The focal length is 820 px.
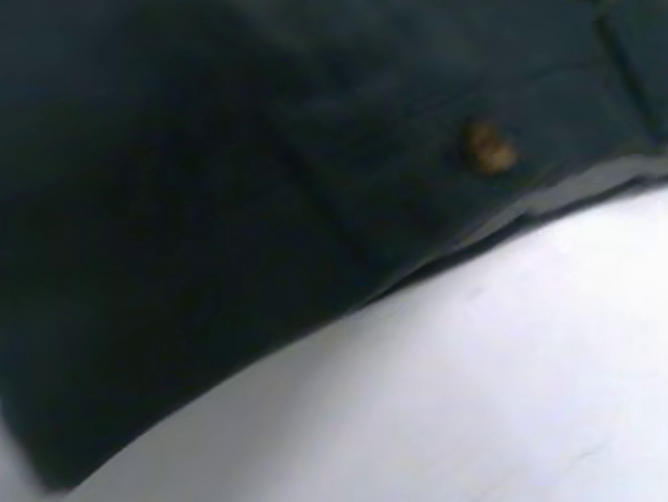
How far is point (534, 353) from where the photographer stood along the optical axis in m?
0.240

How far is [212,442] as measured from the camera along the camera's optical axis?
0.180 m

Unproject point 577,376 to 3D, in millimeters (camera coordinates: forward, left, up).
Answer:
(243, -68, -35)

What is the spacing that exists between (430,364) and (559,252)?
7.7cm

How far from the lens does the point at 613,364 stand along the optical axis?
0.827 feet

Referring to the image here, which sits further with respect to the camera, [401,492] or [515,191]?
[515,191]

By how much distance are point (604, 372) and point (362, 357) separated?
8.1 cm

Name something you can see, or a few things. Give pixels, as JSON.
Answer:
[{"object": "brown button", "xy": [490, 144]}]

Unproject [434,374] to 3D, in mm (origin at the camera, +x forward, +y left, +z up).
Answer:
(219, -25, -32)

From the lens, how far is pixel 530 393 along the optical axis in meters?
0.231

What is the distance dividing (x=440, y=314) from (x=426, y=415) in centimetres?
3.3

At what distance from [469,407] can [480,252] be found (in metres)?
0.056

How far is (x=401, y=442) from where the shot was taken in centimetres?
20.2

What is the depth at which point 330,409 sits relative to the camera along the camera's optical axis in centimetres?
19.9

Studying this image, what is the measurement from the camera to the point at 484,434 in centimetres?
21.5

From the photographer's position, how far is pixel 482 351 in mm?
231
